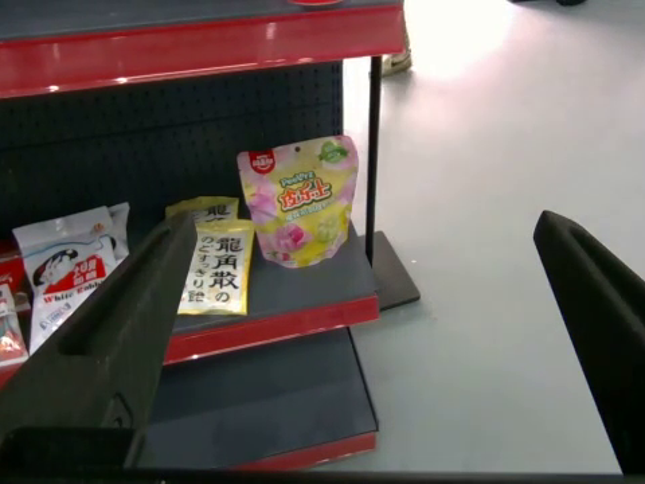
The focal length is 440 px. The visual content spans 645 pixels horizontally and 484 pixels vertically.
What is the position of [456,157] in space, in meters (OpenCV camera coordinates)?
(0.538, -0.337, 1.764)

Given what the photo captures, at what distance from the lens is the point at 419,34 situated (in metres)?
2.476

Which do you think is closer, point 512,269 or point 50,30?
point 50,30

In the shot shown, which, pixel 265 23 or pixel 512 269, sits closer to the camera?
pixel 265 23

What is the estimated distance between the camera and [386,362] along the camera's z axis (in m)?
1.170

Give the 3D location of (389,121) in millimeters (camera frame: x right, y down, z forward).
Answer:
(292, -528, 1931)

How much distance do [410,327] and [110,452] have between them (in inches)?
48.30

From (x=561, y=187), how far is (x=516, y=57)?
1.011 metres

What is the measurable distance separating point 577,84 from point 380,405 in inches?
75.74

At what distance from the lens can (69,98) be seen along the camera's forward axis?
69.5 centimetres

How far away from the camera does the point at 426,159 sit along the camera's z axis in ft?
5.766

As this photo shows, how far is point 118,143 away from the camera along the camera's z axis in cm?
75.4

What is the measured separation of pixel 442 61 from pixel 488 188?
3.145 ft

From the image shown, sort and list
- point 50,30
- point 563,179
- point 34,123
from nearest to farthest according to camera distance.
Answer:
1. point 50,30
2. point 34,123
3. point 563,179

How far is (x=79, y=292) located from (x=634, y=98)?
2.432 m

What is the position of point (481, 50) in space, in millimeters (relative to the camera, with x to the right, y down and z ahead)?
(859, -1033, 2351)

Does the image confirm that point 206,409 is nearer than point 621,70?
Yes

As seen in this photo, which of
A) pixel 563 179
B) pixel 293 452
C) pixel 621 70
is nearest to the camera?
pixel 293 452

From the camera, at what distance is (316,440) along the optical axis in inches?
38.08

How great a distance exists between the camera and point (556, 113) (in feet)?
6.482

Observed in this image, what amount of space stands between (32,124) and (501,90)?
1.980m

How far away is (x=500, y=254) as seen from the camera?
4.684ft

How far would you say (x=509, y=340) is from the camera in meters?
1.212
